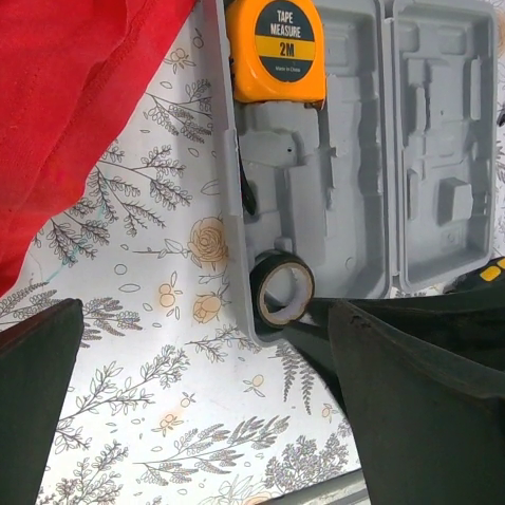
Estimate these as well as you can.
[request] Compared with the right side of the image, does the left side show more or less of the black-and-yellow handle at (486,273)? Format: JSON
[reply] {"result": "less"}
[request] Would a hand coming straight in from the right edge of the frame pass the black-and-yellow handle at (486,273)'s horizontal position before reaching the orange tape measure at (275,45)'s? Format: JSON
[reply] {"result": "yes"}
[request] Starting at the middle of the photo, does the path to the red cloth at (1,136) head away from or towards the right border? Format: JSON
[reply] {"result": "away from"}
